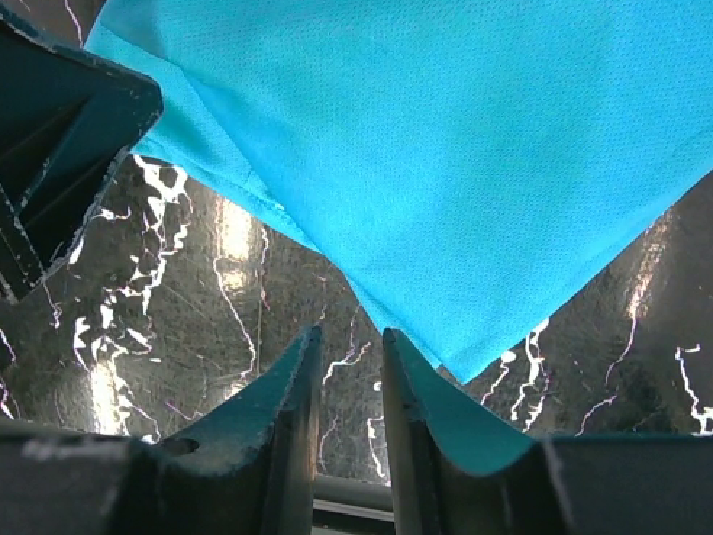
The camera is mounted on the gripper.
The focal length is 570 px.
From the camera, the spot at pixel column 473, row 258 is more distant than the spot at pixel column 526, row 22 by 41 millimeters.
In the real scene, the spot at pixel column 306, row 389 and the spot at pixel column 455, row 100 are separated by 116 millimeters, point to point.
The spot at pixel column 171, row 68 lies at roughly 213 millimeters from the camera.
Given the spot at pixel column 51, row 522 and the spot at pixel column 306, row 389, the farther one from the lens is the spot at pixel column 306, row 389.
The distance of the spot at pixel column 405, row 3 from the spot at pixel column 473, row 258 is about 92 millimeters.
